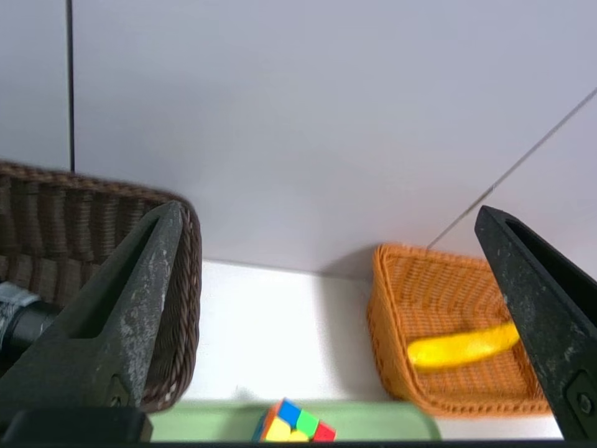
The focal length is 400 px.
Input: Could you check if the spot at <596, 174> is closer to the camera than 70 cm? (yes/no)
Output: yes
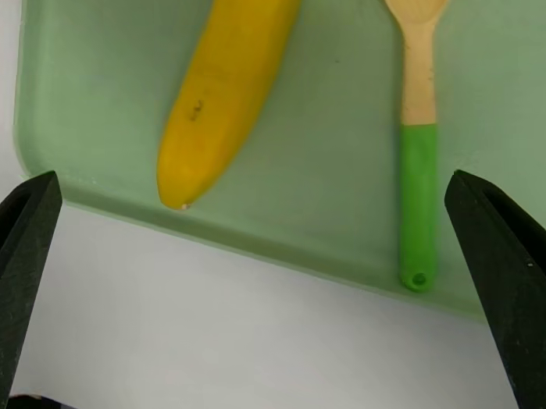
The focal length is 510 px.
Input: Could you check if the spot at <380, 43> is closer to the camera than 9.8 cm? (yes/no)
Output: no
